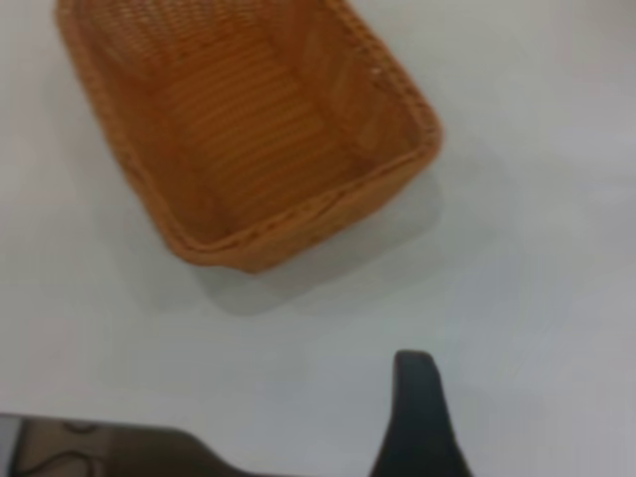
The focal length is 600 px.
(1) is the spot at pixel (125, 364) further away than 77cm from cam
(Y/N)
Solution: N
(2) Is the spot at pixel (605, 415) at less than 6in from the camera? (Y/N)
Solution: N
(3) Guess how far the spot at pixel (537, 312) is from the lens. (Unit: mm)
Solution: 422mm from the camera.
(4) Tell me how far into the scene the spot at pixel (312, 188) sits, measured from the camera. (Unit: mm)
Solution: The camera is 475mm from the spot at pixel (312, 188).
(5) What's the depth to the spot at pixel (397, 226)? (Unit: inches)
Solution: The spot at pixel (397, 226) sits about 18.1in away.
